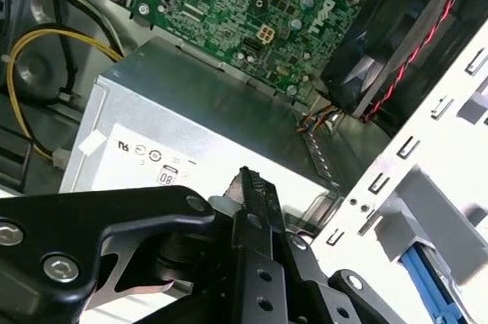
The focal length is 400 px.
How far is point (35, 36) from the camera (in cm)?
27.8
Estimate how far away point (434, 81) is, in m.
0.17
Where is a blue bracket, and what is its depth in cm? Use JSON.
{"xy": [447, 317], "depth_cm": 30.1}
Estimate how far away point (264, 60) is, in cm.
31.4
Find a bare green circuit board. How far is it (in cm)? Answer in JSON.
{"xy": [278, 32], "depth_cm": 30.2}
